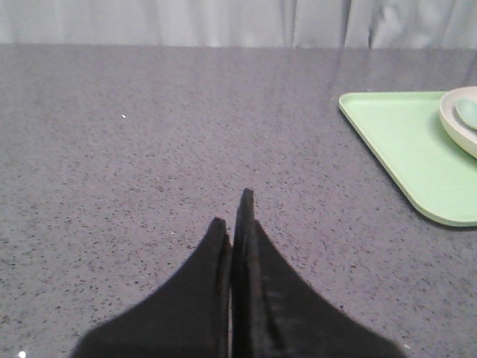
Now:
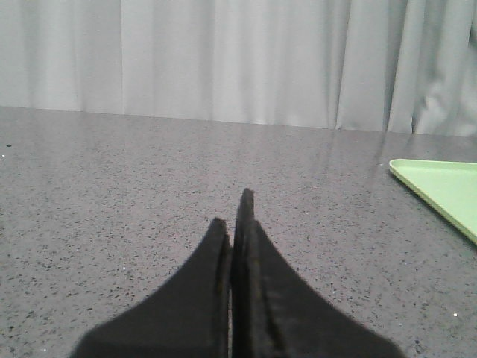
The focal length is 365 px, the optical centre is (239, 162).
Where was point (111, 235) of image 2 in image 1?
[69, 221]
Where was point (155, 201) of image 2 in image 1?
[108, 171]
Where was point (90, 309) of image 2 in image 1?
[59, 310]
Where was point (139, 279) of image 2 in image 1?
[101, 271]
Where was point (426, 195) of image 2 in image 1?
[369, 140]
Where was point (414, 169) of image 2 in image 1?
[362, 103]
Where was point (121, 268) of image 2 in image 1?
[83, 261]
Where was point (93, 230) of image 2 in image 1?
[50, 217]
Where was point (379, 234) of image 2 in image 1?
[322, 190]
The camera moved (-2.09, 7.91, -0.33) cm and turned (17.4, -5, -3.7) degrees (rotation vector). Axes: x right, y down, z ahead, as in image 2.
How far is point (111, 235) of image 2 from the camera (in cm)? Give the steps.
In image 1: (69, 221)
Lens distortion: small
Without the rotation = (69, 221) rotated by (-17.4, 5, 3.7) degrees = (85, 328)
Parallax in y = 328 - 235 = 93 px
Pixels from centre = 328 - 162 = 166 px
Depth = (focal length * move down - pixels from centre * move ahead) / parallax = (365 * 7.91 - 166 * (-0.33)) / 93 = (2887.15 - (-54.78)) / 93 = 2941.93 / 93 = 31.6 cm
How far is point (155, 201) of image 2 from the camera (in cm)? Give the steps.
In image 1: (108, 171)
Lens distortion: small
Without the rotation = (108, 171) rotated by (-17.4, 5, 3.7) degrees = (133, 277)
Parallax in y = 277 - 201 = 76 px
Pixels from centre = 277 - 162 = 115 px
Depth = (focal length * move down - pixels from centre * move ahead) / parallax = (365 * 7.91 - 115 * (-0.33)) / 76 = (2887.15 - (-37.95)) / 76 = 2925.1 / 76 = 38.5 cm
